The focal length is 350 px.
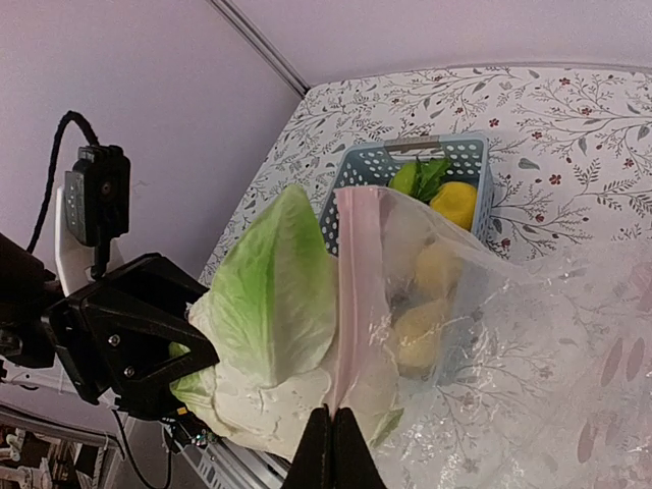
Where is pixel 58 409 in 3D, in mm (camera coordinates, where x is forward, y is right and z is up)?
(541, -590, -365)

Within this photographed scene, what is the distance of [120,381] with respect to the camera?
16.0cm

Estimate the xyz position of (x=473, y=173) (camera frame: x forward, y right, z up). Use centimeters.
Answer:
(41.2, 18.6, 8.8)

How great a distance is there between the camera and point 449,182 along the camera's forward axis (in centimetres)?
39.8

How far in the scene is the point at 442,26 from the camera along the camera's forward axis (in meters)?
0.52

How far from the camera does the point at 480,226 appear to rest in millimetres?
344

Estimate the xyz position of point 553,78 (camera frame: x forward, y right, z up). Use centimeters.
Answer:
(43.0, 36.0, 26.0)

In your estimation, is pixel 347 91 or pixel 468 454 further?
pixel 347 91

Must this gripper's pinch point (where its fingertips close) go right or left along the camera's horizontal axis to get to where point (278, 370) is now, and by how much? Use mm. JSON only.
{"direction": "left", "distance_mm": 19}

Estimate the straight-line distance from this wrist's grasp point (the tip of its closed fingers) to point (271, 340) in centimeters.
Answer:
3.7

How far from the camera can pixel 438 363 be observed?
0.30 meters

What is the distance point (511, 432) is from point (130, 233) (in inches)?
28.30

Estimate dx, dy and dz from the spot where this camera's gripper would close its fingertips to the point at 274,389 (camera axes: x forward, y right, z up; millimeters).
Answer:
(40, -23, -8)

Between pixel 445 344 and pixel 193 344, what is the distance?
23.9 cm

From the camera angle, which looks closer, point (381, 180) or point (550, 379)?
point (550, 379)

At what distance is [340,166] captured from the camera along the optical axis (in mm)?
482

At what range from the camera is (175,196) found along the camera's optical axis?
2.295ft

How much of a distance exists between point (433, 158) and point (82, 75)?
644 mm

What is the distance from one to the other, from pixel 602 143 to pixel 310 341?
0.46 meters

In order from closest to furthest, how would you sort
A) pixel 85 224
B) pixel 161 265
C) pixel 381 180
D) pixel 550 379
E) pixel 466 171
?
pixel 85 224
pixel 161 265
pixel 550 379
pixel 466 171
pixel 381 180

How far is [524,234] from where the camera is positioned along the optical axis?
369 mm

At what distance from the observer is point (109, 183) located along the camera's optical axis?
0.16 m

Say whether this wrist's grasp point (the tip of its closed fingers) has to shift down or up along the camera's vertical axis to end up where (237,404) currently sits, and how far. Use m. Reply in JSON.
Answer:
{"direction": "down", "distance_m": 0.021}

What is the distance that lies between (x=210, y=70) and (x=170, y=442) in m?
0.79

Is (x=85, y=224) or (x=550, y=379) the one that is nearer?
(x=85, y=224)

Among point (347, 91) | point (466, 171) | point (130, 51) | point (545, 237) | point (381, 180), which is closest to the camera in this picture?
point (545, 237)

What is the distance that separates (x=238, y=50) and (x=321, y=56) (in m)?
0.20
